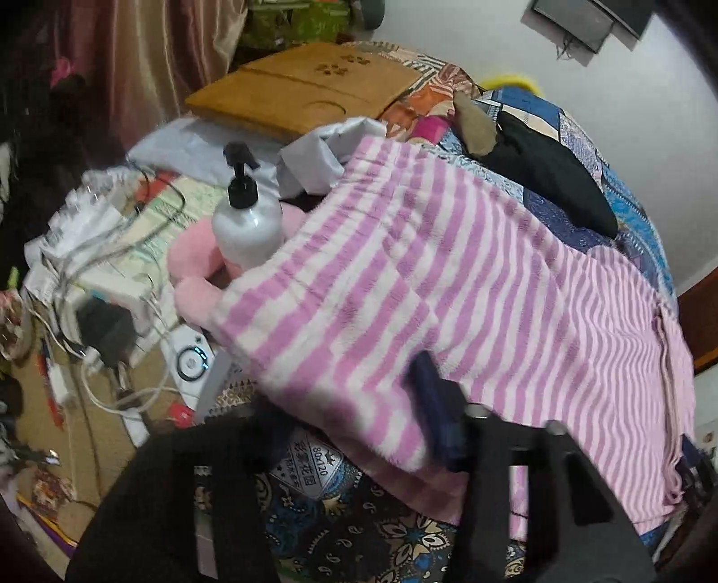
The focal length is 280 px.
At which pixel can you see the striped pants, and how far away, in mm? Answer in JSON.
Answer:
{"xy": [449, 278], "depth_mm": 125}

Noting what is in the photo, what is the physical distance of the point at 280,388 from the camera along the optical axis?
8.0 cm

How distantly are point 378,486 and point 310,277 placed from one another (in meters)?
0.090

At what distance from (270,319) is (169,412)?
0.260 m

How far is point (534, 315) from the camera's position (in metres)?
0.131

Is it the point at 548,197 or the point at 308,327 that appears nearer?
the point at 308,327

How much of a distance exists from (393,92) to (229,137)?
1.066ft

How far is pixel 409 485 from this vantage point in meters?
0.085

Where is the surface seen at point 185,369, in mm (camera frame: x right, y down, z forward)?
(-193, 88, 251)

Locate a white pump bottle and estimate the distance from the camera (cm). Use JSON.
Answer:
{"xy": [247, 224], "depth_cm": 21.8}

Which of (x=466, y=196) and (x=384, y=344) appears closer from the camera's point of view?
(x=384, y=344)

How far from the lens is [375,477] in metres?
0.090

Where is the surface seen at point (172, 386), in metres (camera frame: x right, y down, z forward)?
(-0.208, 0.107, 0.239)

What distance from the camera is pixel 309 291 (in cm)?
9.7

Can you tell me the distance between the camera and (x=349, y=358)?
0.307ft

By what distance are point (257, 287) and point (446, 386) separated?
0.235 ft

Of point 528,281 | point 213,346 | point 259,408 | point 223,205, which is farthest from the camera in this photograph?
point 213,346

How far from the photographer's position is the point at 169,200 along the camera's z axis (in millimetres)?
328

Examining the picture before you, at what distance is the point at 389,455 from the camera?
3.07 inches

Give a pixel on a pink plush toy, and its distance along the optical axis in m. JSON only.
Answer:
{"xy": [198, 265], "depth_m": 0.279}
